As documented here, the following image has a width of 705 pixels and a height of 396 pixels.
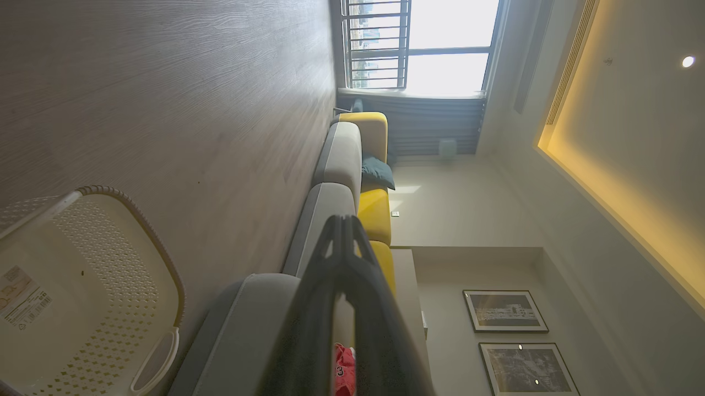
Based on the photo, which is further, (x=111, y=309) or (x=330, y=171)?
(x=330, y=171)

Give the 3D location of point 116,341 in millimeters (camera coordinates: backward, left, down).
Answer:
(-432, 391, 257)

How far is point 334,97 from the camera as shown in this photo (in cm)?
320.6

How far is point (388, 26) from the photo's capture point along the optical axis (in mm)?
3341

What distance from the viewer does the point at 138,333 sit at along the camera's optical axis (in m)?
0.444

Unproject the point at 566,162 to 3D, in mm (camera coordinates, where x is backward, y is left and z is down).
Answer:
(-2752, -2277, -283)

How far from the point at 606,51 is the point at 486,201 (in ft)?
5.879

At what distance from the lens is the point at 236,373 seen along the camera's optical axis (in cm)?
58.3

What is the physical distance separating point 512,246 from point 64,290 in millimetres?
2876

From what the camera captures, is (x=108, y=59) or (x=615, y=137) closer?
(x=108, y=59)

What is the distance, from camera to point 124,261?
43.6 centimetres

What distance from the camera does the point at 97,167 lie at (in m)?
0.463

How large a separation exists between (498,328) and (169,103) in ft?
8.309

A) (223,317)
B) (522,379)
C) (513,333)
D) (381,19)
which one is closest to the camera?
(223,317)

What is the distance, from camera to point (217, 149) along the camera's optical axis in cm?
84.1

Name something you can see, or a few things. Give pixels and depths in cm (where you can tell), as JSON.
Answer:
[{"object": "barred window", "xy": [418, 43]}, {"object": "clothing", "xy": [344, 369]}, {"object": "basket", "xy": [109, 264], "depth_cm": 43.6}]

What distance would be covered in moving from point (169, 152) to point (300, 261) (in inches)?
33.99

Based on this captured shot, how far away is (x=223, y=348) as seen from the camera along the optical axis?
0.627m
